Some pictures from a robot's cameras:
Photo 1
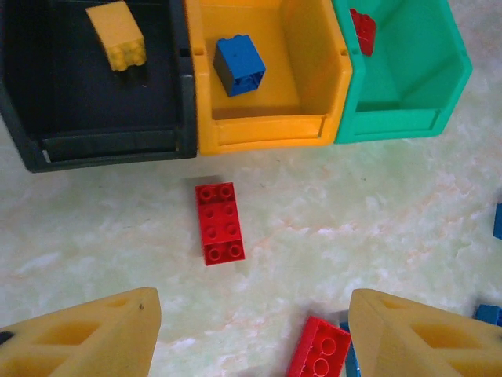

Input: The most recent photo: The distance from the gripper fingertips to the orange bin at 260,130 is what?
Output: 0.172 m
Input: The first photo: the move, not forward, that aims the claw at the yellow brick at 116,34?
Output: 0.114 m to the left; 0.060 m up
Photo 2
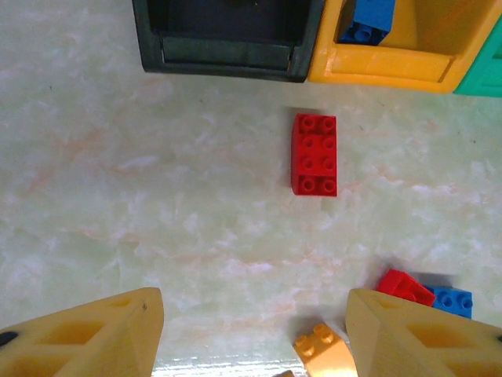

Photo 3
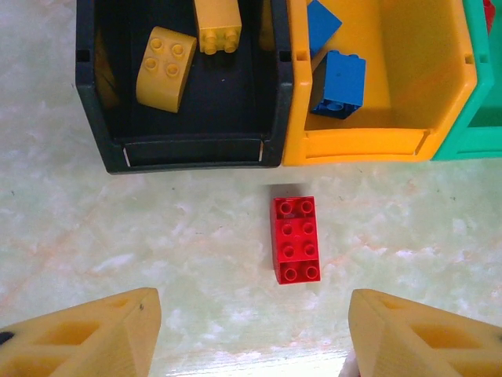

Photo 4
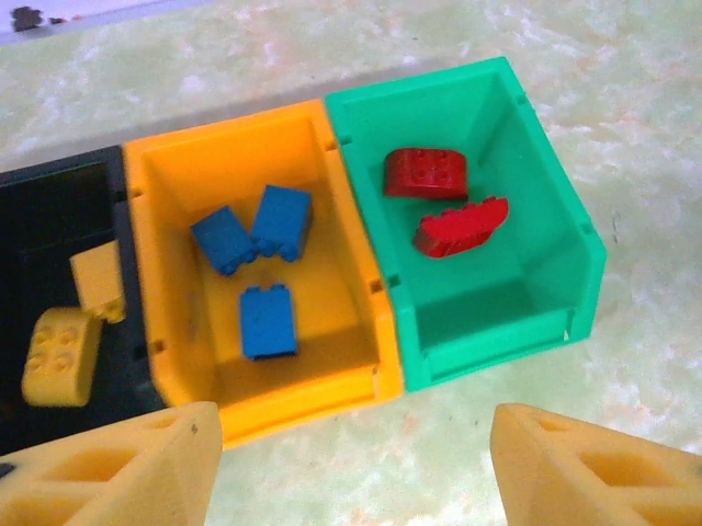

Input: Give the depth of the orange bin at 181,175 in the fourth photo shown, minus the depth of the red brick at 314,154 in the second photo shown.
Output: 0.042 m
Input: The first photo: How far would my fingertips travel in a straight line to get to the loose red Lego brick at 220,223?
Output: 0.152 m
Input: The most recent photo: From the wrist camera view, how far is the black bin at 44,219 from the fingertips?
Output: 0.280 m
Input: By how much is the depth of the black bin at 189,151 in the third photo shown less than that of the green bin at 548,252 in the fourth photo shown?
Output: 0.061 m
